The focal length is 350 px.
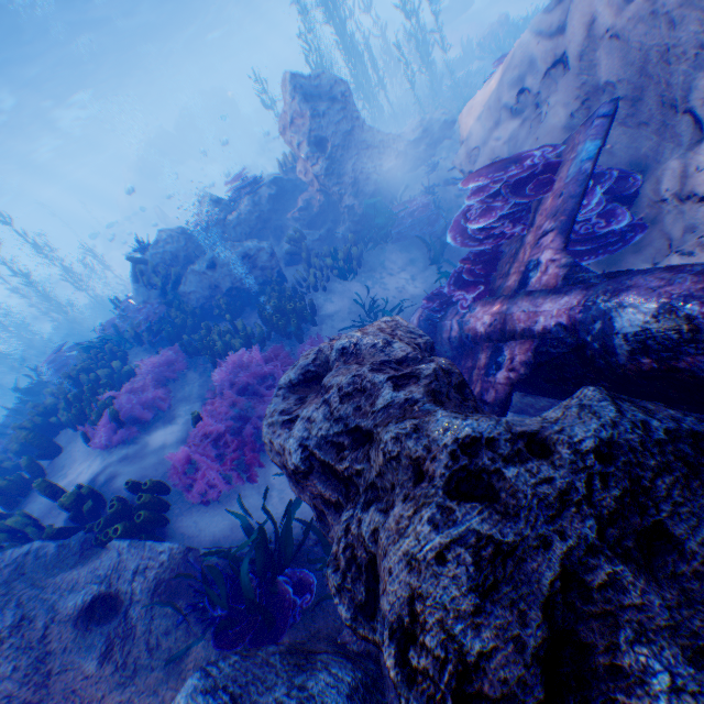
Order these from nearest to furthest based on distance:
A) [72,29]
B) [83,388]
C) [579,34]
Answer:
1. [579,34]
2. [83,388]
3. [72,29]

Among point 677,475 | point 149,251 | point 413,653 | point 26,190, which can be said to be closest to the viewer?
point 413,653

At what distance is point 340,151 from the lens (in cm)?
927

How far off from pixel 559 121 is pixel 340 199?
18.3 ft

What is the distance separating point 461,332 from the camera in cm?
488

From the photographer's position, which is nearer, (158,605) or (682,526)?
(682,526)

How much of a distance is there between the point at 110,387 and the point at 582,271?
27.1ft

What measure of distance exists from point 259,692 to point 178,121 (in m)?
50.9

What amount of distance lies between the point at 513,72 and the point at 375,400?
7426 millimetres

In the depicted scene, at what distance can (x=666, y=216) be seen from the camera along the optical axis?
4.14 metres

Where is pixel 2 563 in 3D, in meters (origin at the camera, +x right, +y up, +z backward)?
(-4.08, -2.47, -4.11)

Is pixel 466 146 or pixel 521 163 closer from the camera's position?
pixel 521 163

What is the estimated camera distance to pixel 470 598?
1302mm

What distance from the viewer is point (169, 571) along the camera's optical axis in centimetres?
429

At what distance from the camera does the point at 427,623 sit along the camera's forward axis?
1.34 meters

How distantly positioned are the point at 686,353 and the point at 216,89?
52127 millimetres

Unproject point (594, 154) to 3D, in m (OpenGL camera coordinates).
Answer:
(2.50, 2.04, -3.63)

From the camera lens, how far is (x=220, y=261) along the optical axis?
9.24m

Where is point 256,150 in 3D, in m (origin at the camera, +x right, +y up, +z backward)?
(-11.45, 24.28, -42.34)

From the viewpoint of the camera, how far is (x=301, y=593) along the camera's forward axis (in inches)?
143

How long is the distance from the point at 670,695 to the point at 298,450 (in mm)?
2078

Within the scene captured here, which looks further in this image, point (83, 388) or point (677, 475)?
point (83, 388)

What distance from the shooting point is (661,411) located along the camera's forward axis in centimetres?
178
